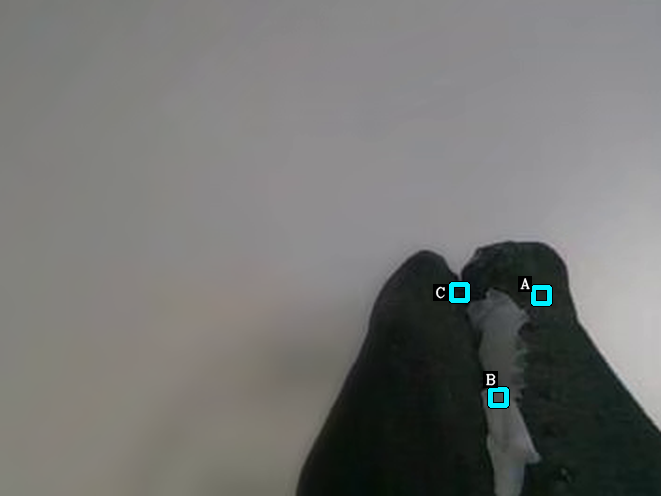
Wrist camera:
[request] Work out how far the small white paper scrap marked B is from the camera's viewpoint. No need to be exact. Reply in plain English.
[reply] The camera is separated from the small white paper scrap marked B by 7 centimetres.
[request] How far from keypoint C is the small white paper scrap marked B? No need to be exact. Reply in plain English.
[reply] Between the small white paper scrap marked B and keypoint C, the distance is 2 centimetres.
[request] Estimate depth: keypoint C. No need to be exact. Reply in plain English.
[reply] Measured from the camera, keypoint C is 9 centimetres away.
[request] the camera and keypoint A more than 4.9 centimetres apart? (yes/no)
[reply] yes
